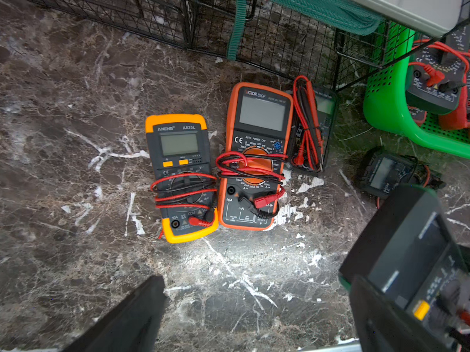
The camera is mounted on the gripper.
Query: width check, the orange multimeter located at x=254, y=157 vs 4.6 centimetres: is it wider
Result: Yes
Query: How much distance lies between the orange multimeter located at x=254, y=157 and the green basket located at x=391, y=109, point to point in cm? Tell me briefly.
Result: Just about 17.6 centimetres.
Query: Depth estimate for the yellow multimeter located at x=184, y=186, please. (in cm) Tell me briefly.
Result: About 22.3 centimetres from the camera.
